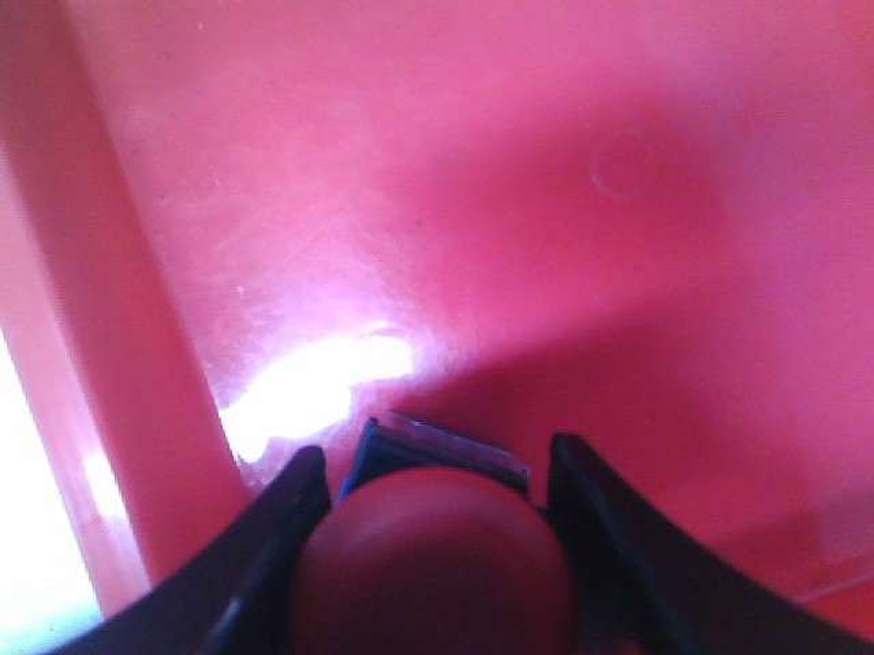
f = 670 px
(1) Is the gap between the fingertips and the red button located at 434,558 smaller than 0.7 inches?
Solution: no
